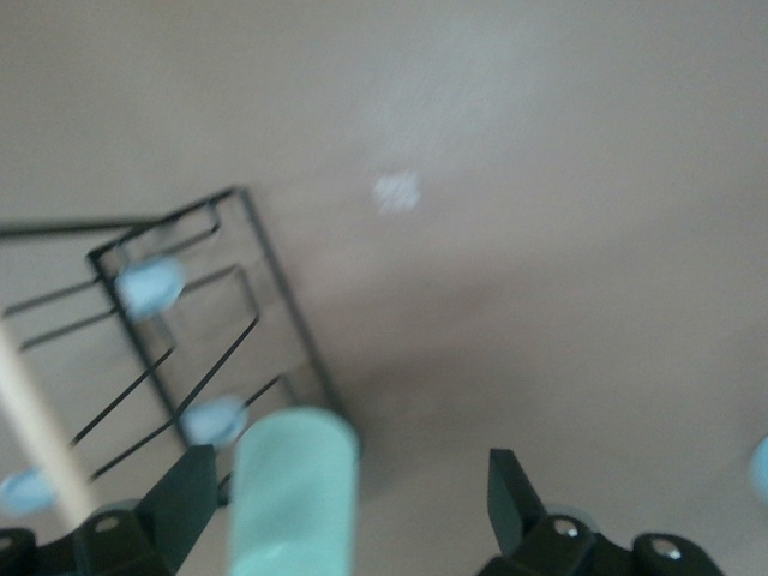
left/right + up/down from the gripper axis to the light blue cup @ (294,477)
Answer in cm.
left: 3.8 cm, then down: 5.0 cm
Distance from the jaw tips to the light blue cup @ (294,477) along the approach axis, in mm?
~79 mm
